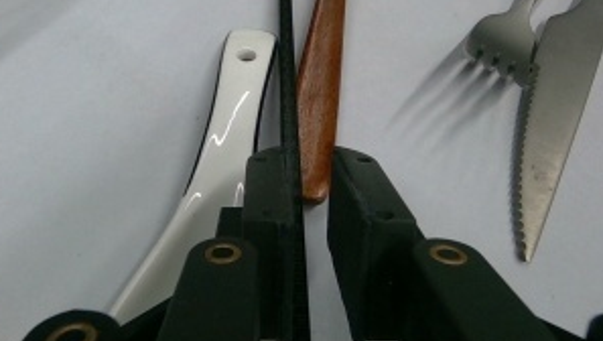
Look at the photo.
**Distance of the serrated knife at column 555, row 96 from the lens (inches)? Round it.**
6 inches, roughly.

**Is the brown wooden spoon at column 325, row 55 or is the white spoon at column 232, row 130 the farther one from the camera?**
That would be the brown wooden spoon.

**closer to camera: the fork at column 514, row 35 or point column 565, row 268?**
Point column 565, row 268, by the look of it.

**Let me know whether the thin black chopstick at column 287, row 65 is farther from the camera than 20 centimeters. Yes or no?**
no

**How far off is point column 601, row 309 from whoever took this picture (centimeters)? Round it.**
Its depth is about 13 centimeters.

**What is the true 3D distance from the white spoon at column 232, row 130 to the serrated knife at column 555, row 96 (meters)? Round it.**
Roughly 0.11 meters.

